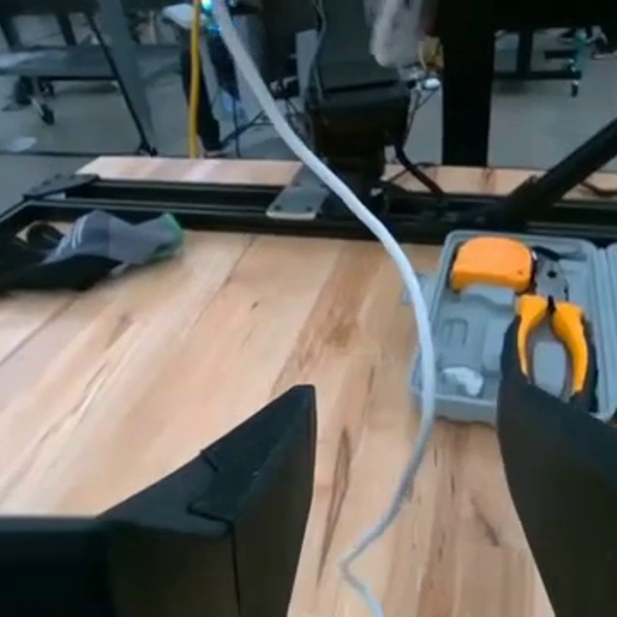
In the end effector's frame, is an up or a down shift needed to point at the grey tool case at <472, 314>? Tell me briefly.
Go down.

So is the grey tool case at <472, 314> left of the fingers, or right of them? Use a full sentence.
The grey tool case at <472, 314> is positioned to the gripper's right.

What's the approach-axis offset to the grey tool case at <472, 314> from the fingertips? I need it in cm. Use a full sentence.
Depth-wise, along the approach, the grey tool case at <472, 314> lies in front of the fingers by 28.9 cm.

